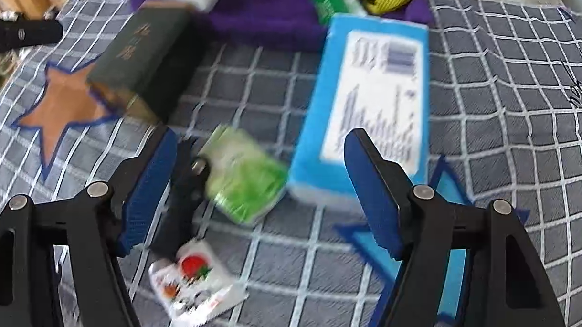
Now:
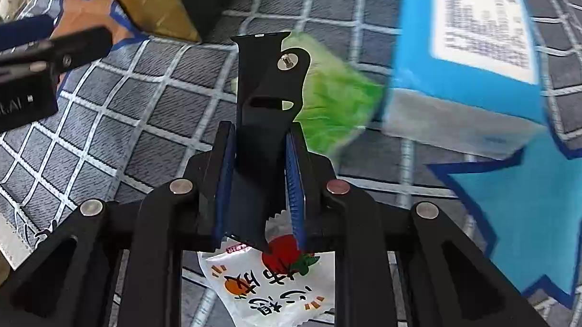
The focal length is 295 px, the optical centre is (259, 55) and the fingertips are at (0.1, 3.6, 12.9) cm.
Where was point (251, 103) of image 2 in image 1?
[176, 188]
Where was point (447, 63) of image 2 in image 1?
[332, 166]
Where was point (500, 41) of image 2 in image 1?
[390, 139]
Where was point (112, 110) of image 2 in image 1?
[98, 179]
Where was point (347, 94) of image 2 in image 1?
[263, 178]
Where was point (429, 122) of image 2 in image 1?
[327, 200]
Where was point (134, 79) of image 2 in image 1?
[112, 155]
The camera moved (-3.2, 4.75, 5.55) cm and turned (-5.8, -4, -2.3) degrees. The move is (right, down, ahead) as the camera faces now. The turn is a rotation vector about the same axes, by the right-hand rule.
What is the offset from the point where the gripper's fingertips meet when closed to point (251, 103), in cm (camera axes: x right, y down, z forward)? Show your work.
In image 1: (176, 188)
Lens distortion: too large to triangulate
Estimated depth ~ 12.7 cm
Right of the camera = (x - centre x) * depth / focal length = (251 - 259) * 12.7 / 295 = -0.3 cm
Down from the camera = (y - centre y) * depth / focal length = (103 - 55) * 12.7 / 295 = 2.1 cm
Offset = (right, down, depth) - fingertips = (-0.3, 2.1, 12.7) - (0.1, 3.6, 12.9) = (-0.4, -1.5, -0.2) cm
Between the fingers? maybe
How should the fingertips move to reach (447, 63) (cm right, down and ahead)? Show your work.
In image 1: (332, 166)
Lens distortion: too large to triangulate
Estimated depth ~ 11.6 cm
Right of the camera ~ 8.7 cm
Down from the camera ~ 0.4 cm
Offset = (right, down, depth) - fingertips = (8.7, 0.4, 11.6) - (0.1, 3.6, 12.9) = (8.6, -3.2, -1.3) cm
Between the fingers? no
